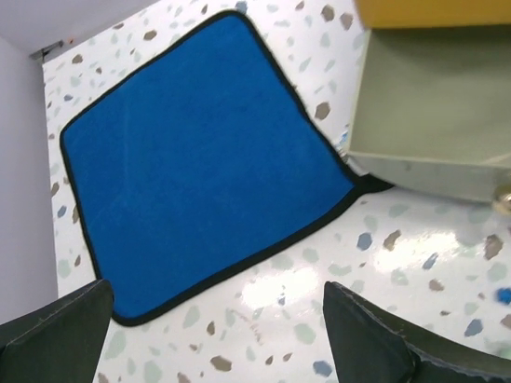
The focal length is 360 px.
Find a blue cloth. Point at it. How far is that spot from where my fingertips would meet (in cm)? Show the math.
Where the fingertips would meet: pixel (216, 286), depth: about 14.8 cm
Blue cloth: pixel (193, 150), depth: about 39.2 cm
Forward = object depth - fingertip depth = 39.2 - 14.8 = 24.4 cm
Right of the fingertips: about -3.9 cm
Down from the fingertips: about -10.6 cm
Total distance = sqrt(forward^2 + right^2 + down^2) = sqrt(24.4^2 + (-3.9)^2 + (-10.6)^2) = 26.9 cm
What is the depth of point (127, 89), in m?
0.446
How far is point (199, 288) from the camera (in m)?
0.359
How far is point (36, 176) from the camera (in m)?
0.473
